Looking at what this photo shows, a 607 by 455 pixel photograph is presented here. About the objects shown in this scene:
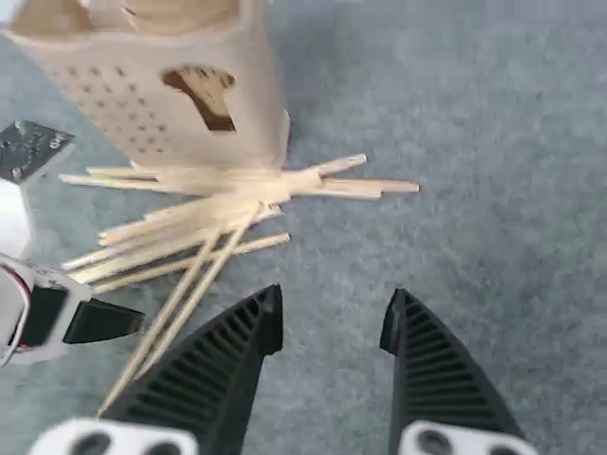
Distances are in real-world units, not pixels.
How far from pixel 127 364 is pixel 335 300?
164 millimetres

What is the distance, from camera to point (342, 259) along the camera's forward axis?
0.339 metres

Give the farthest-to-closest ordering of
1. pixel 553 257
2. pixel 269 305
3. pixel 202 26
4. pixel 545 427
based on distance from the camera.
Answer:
1. pixel 553 257
2. pixel 545 427
3. pixel 202 26
4. pixel 269 305

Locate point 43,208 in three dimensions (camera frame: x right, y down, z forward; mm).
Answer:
(-243, -18, 387)

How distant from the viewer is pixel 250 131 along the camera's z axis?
32.8 cm

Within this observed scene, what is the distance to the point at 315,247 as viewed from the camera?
1.133 ft

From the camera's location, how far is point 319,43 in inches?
16.85

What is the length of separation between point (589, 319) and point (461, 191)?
0.129 meters

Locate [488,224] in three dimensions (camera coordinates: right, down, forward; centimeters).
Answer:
(13.9, -0.3, 33.8)

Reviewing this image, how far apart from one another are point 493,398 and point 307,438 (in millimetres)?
238

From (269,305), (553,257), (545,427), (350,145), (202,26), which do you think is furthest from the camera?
(350,145)

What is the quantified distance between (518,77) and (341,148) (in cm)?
17.3

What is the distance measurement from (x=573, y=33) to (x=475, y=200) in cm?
20.4

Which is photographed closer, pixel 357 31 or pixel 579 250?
pixel 579 250

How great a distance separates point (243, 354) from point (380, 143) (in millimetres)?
304

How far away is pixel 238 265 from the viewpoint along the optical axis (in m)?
0.346

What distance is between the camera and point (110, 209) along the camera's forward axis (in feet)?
1.241

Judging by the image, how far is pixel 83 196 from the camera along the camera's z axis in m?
0.386

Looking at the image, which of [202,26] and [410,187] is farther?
[410,187]

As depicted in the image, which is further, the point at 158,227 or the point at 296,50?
the point at 296,50

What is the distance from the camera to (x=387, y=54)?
41.3 centimetres

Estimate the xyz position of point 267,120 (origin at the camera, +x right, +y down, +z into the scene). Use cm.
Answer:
(-3.4, -8.1, 32.4)

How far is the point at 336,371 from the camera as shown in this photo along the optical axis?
12.13 inches
